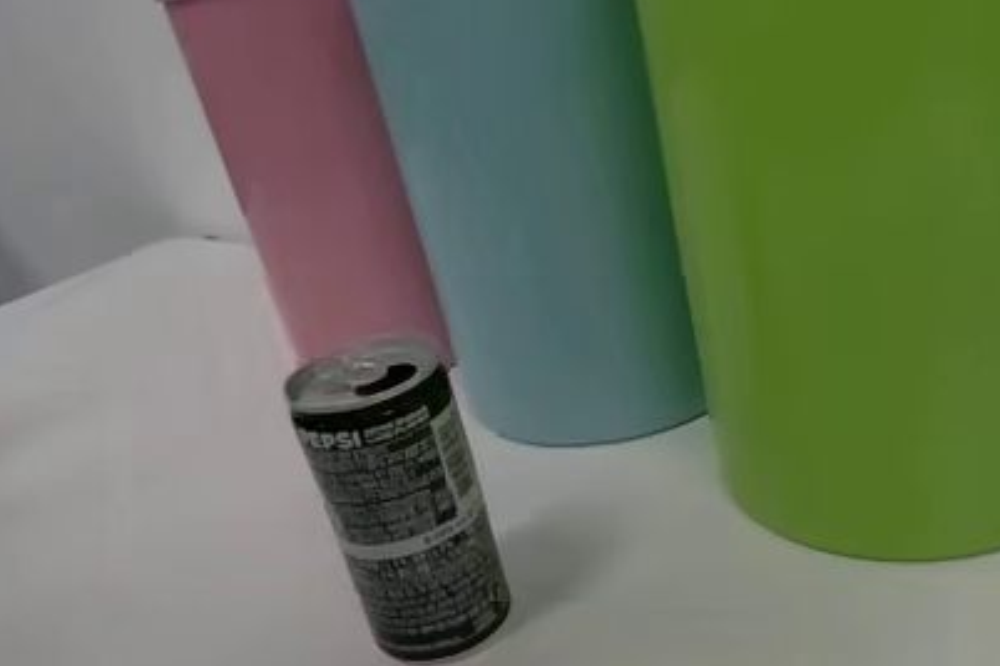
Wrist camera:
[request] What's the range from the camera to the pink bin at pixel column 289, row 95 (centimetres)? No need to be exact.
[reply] approx. 48 cm
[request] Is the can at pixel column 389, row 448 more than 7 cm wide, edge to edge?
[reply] no
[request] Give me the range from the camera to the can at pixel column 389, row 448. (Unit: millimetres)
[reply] approx. 300 mm
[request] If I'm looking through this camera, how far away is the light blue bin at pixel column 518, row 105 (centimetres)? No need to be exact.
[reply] approx. 38 cm
